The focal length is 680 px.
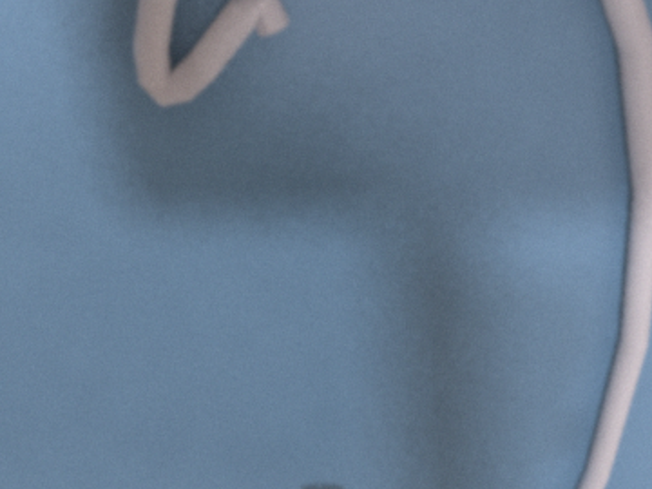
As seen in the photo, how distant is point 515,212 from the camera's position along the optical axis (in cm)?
10.4

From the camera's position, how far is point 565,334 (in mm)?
120

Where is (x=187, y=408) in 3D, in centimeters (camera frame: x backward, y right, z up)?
(-12.1, -2.5, -3.0)

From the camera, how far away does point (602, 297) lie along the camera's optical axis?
116 millimetres

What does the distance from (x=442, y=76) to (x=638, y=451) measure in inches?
3.70

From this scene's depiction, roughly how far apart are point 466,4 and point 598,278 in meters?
0.052

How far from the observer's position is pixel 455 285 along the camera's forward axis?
0.364ft

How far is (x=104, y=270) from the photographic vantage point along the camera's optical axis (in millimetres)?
102

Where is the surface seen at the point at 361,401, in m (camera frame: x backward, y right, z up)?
(-0.125, 0.006, -0.029)

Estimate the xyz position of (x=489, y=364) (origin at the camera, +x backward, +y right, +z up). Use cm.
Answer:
(-12.2, 2.9, -2.1)

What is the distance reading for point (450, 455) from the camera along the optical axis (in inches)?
5.36

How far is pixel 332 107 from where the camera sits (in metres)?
0.091

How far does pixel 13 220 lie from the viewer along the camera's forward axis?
95 mm

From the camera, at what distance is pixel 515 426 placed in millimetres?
133
